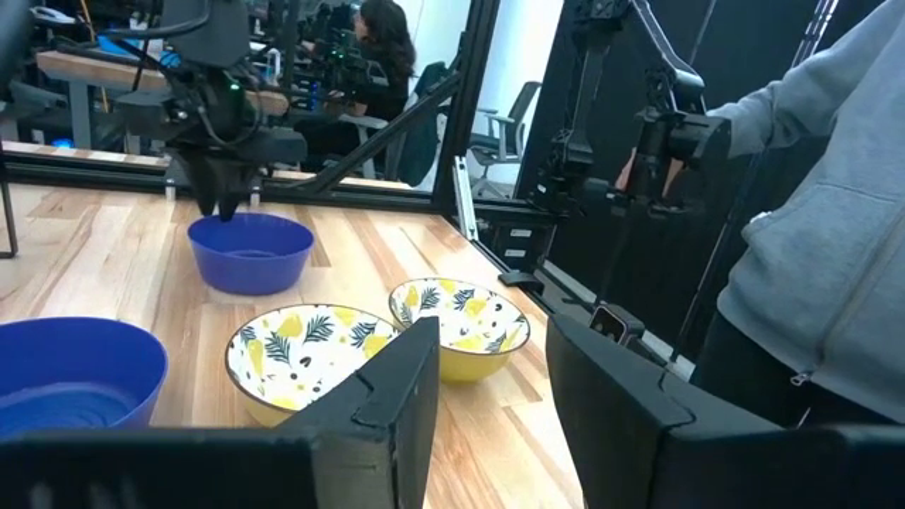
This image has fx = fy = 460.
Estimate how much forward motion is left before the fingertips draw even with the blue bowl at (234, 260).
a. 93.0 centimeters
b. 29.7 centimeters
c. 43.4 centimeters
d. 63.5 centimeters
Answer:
b
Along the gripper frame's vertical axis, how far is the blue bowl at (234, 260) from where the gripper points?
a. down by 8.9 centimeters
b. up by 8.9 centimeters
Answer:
a
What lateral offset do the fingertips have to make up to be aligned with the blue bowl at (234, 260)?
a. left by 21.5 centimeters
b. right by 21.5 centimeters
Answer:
a
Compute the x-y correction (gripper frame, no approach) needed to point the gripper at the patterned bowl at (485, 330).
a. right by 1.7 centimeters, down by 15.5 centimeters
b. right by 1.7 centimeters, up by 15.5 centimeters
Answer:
a
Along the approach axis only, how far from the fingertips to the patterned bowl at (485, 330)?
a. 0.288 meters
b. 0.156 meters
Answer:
a
